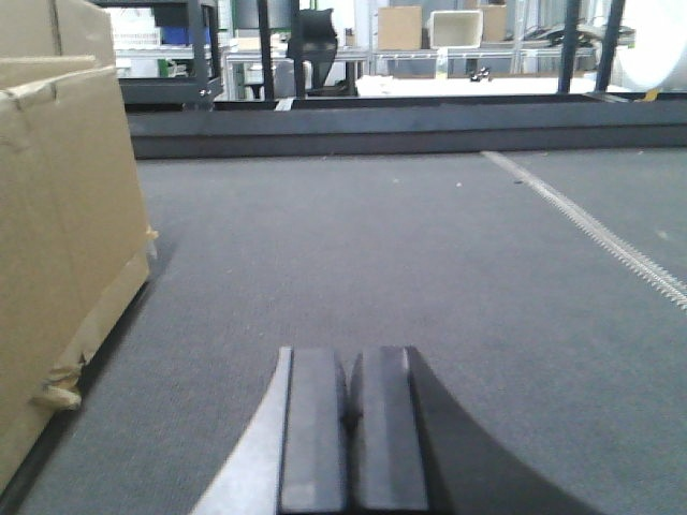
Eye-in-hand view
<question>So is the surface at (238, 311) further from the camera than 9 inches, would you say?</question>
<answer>yep</answer>
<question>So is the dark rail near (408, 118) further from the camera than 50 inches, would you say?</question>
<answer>nope</answer>
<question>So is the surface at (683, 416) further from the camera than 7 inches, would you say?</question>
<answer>yep</answer>
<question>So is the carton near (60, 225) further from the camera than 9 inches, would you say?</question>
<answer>yep</answer>
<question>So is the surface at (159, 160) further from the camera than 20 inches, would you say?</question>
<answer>yep</answer>
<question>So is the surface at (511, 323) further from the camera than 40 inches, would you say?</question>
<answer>nope</answer>
